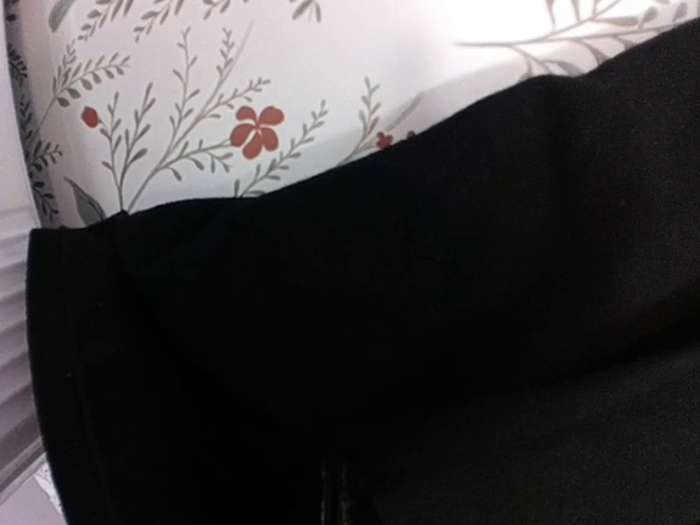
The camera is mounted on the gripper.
larger camera distance the surface at (146, 144) or the surface at (644, 246) ... the surface at (146, 144)
true distance the surface at (381, 353) to the surface at (591, 55) ... 8cm
camera depth of the surface at (401, 46) ... 8cm
the surface at (522, 238) camera distance ... 8cm
estimated depth of the surface at (381, 353) ... 9cm
viewer distance to the surface at (404, 104) ... 8cm
the surface at (591, 55) distance from lens ... 7cm
